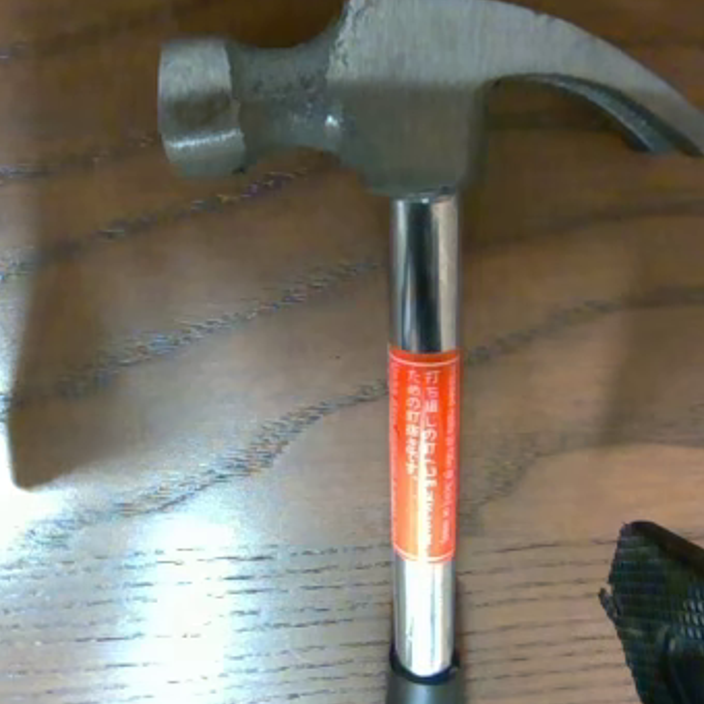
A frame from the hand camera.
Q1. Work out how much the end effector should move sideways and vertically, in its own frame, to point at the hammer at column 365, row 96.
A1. Move the gripper 0.9 cm to the right and 6.4 cm up.

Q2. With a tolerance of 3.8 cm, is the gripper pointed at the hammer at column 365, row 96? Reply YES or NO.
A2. NO

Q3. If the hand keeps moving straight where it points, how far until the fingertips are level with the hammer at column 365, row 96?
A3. About 0.8 cm along the axis.

